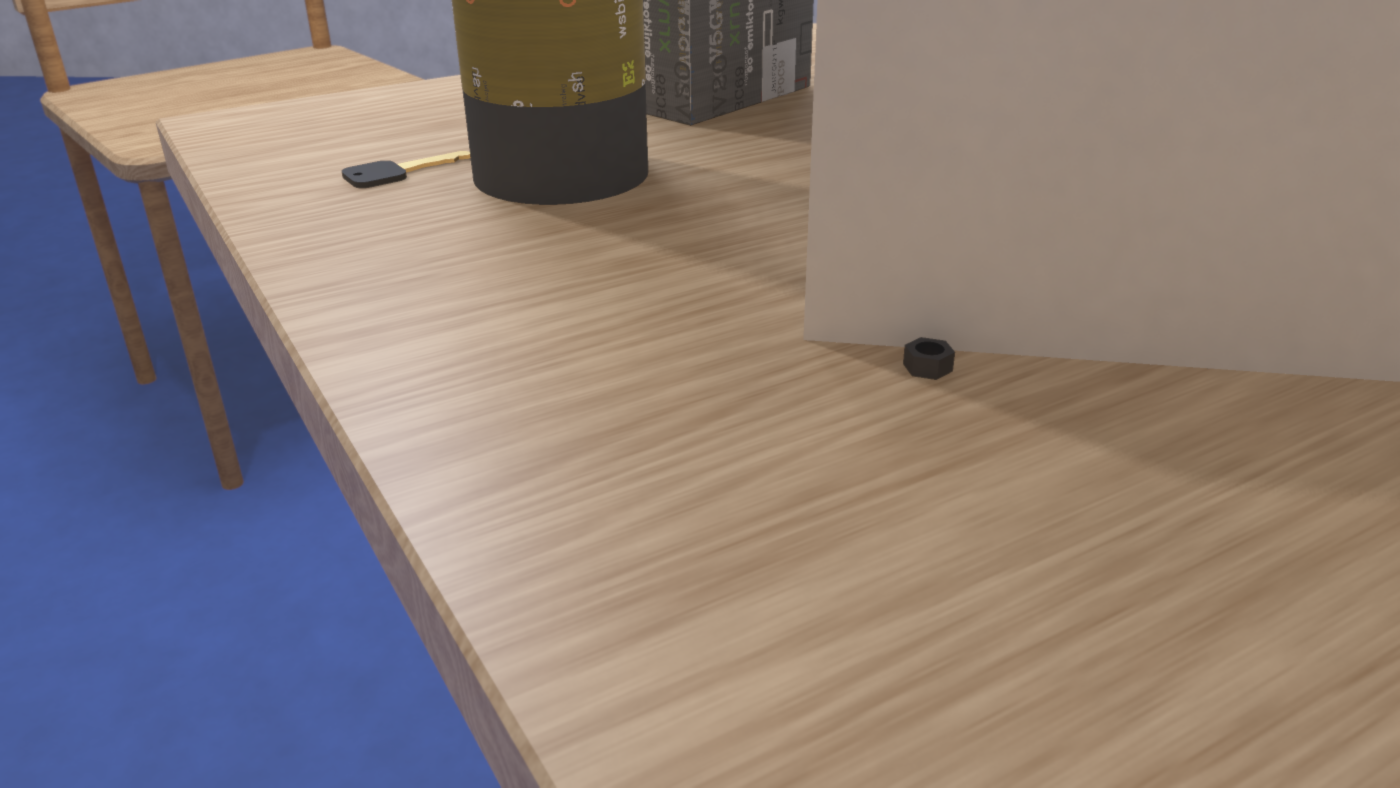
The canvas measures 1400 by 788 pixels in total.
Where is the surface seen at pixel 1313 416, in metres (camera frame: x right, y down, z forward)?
(0.168, 0.006, 0.302)

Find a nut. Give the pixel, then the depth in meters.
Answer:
(928,358), 0.318 meters

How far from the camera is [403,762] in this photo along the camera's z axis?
3.559 feet

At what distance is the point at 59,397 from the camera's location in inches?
67.35

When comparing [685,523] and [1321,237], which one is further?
[1321,237]

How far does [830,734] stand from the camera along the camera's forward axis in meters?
0.206

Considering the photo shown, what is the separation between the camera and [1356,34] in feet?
0.902

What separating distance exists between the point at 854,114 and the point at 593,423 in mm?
112

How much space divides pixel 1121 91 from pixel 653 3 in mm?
290

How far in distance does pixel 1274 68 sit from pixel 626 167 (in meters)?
0.249

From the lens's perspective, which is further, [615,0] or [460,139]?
[460,139]

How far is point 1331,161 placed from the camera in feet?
0.954

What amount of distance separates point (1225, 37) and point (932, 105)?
74 mm

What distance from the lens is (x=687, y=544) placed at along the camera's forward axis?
256 millimetres

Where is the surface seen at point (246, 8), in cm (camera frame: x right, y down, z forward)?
(-134.6, -114.4, 327.6)

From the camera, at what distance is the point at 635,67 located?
17.47 inches

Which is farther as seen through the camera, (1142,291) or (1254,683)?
(1142,291)

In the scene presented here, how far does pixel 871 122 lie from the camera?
0.307 metres
